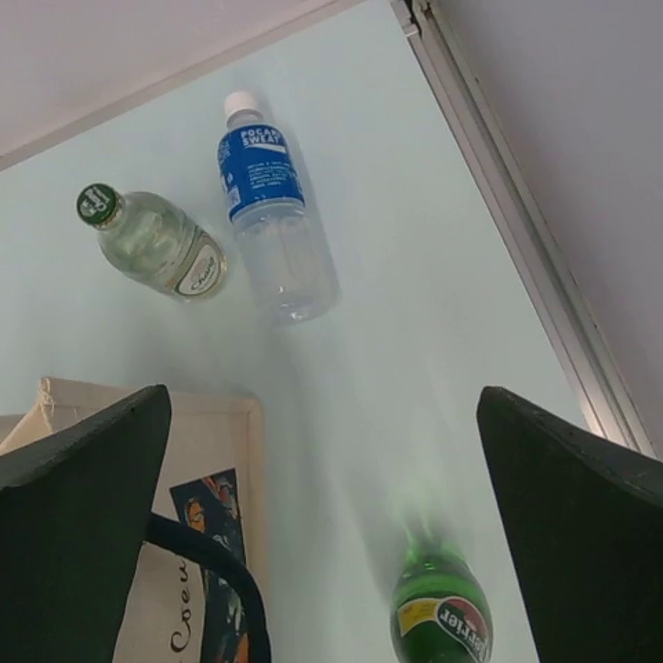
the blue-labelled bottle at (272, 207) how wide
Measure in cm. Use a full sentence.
The blue-labelled bottle at (272, 207) has a width of 6.3 centimetres.
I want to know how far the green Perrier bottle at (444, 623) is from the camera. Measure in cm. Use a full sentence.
Relative to the camera, the green Perrier bottle at (444, 623) sits at a depth of 30.5 centimetres.
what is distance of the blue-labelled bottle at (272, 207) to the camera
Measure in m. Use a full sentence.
Seen from the camera, the blue-labelled bottle at (272, 207) lies at a depth of 0.436 metres.
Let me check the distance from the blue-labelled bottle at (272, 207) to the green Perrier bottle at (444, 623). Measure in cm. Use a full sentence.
The blue-labelled bottle at (272, 207) and the green Perrier bottle at (444, 623) are 31.7 centimetres apart.
